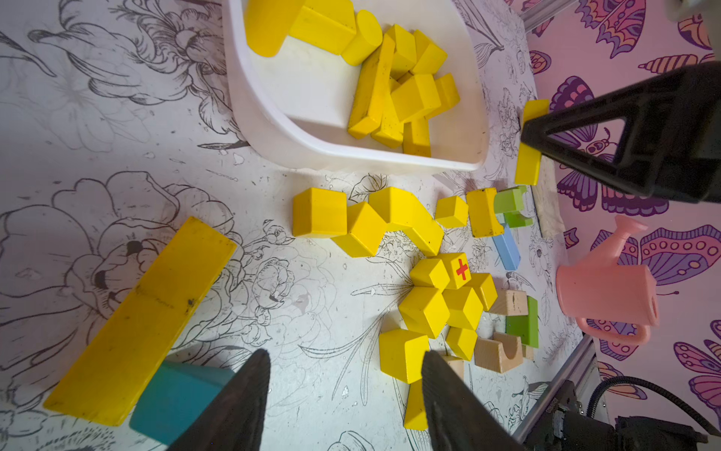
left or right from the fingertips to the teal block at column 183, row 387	Left.
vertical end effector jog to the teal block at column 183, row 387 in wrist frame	Down: 0.039 meters.
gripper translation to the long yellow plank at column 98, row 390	Left: 0.109 meters / down: 0.023 meters / forward: 0.005 meters.
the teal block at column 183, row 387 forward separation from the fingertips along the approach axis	0.016 meters.
